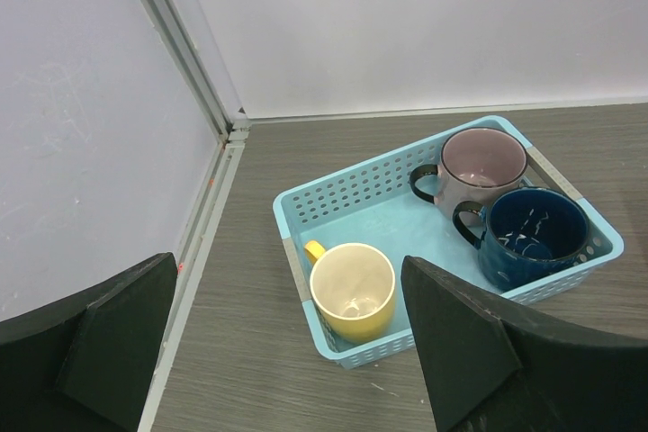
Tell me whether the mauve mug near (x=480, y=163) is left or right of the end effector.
Right.
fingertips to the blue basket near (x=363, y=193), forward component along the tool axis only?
10.5in.
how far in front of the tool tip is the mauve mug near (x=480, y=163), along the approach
10.4in.
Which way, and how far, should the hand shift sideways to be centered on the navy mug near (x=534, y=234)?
Right: 10.6in.
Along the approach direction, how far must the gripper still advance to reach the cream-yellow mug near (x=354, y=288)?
5.1in.
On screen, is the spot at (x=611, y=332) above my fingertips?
No.
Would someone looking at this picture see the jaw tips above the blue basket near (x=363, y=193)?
No.
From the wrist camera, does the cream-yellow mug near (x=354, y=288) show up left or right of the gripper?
Right.
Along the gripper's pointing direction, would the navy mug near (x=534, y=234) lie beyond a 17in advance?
No.
